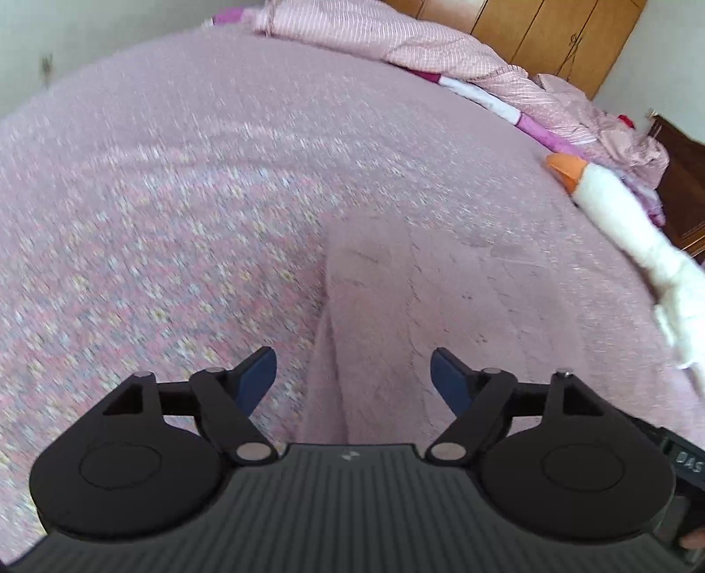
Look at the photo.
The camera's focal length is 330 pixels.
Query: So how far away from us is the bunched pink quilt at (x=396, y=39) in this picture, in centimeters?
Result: 77.1 cm
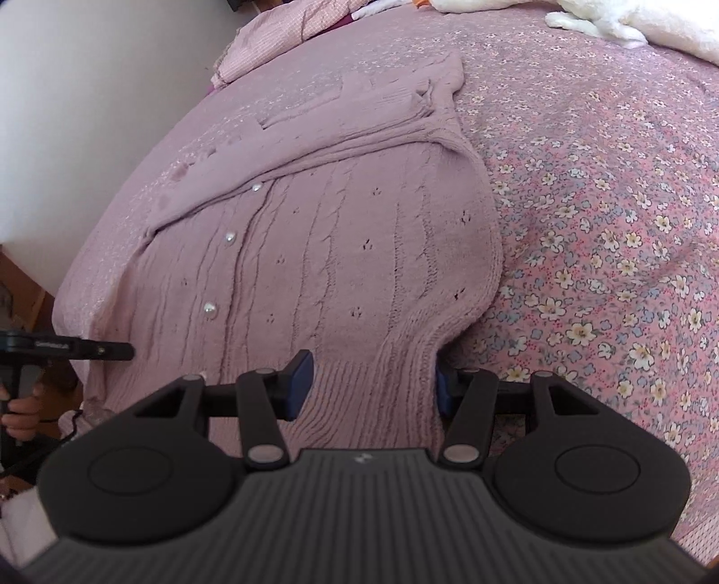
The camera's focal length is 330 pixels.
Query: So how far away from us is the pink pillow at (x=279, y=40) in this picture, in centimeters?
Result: 93.8 cm
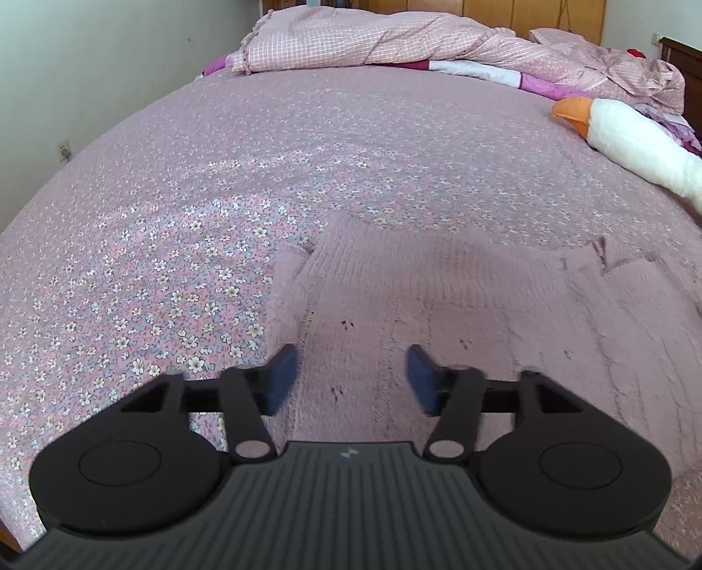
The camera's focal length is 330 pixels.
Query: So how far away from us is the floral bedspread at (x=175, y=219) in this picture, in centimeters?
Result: 30.7 cm
